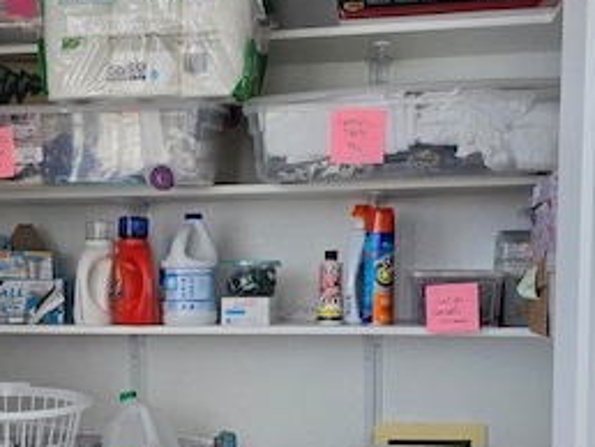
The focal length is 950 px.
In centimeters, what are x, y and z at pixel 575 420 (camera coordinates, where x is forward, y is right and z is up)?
(139, 39, -28)

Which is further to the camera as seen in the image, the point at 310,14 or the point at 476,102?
the point at 310,14

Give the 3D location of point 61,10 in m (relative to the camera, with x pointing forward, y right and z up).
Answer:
(1.95, -0.48, 0.43)

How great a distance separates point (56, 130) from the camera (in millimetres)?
2055

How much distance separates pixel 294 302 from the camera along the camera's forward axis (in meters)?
2.37

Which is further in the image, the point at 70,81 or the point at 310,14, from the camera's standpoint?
the point at 310,14

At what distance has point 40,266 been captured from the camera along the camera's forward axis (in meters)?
2.25

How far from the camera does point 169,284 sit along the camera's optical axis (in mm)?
2151

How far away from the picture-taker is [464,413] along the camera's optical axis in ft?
7.60

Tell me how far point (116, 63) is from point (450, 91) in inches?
26.7

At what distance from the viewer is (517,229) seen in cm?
229

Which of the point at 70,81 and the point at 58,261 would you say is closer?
the point at 70,81

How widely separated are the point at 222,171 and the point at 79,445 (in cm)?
78

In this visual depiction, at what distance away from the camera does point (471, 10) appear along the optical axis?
205cm

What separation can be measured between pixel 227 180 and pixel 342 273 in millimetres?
389

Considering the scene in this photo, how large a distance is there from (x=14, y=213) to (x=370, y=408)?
1032 mm

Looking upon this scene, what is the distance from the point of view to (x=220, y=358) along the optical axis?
2367 millimetres

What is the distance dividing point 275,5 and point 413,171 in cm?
58

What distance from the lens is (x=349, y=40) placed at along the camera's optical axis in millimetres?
2199

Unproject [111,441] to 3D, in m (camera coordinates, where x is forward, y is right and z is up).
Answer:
(2.06, -0.42, -0.49)

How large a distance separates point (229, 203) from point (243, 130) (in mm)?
182
